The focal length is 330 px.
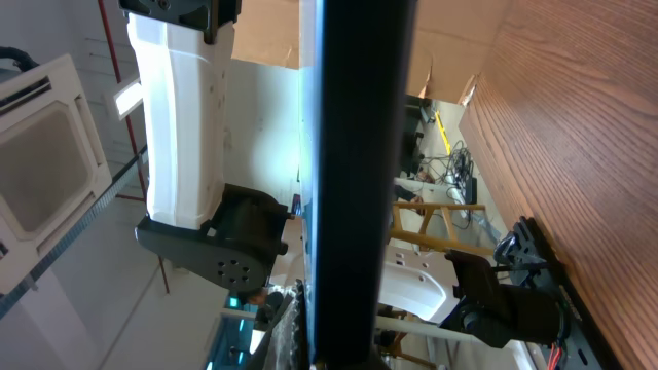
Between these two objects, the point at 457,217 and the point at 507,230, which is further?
the point at 457,217

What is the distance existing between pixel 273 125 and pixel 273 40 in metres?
3.63

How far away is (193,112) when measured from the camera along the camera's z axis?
0.818ft

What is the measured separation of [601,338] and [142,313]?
5128 millimetres

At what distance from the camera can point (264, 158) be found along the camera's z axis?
4.49m

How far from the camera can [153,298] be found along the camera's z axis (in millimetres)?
4570

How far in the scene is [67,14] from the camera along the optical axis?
2.89 m

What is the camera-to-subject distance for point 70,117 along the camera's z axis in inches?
115.69

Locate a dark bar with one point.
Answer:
[366, 154]

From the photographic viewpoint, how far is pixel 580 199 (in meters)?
0.41

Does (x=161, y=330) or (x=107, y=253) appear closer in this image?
(x=107, y=253)

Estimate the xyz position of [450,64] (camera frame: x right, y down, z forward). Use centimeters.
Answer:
(27.4, -26.3, 73.2)

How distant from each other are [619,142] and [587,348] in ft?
0.74

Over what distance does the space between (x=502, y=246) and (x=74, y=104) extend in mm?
3620

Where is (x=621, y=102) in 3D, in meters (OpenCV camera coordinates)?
(0.334, -0.092, 0.374)

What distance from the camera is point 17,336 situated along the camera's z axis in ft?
9.23

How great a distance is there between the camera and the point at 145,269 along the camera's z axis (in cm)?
460.4

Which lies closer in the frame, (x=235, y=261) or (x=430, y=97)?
(x=235, y=261)
